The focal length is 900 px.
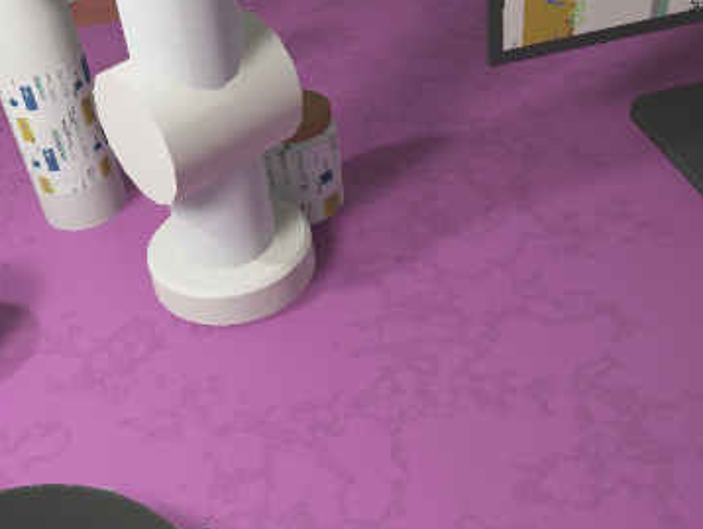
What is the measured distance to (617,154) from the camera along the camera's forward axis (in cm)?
78.0

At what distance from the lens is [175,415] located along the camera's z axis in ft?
1.958

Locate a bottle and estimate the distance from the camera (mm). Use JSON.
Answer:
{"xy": [36, 61], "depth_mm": 667}

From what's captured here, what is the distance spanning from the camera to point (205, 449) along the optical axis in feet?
1.881

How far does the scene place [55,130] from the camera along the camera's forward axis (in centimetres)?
70.5

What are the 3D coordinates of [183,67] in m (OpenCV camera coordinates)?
(-0.103, -0.121, 0.549)

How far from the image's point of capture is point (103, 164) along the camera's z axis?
0.750 m

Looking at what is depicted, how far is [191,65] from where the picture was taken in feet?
1.799

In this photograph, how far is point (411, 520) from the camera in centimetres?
52.4

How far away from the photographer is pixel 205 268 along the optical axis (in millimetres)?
658

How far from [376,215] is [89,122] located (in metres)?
0.247

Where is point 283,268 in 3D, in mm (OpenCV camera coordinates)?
(-50, 3, 652)
